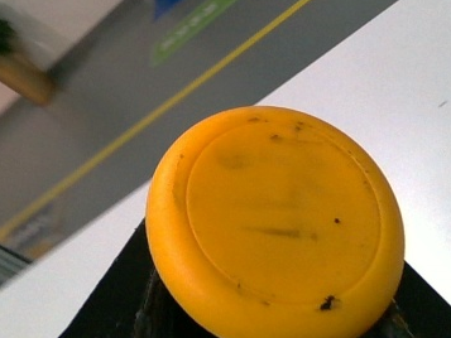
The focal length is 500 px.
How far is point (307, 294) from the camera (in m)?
0.063
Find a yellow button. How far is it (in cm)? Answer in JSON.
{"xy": [274, 223], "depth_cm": 6.7}
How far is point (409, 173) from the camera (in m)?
0.335
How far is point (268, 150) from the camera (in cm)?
7.4
